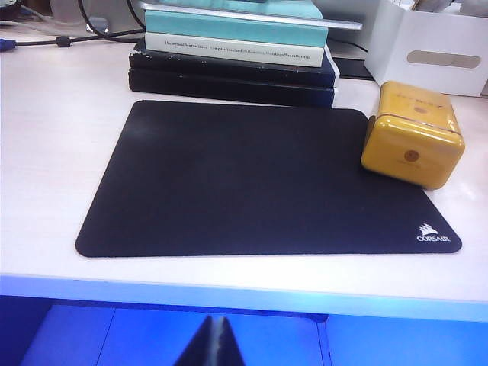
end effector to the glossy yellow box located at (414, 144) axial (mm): 248
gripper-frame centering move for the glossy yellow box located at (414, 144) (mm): right by 164, then down by 50
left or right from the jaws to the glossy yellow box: right
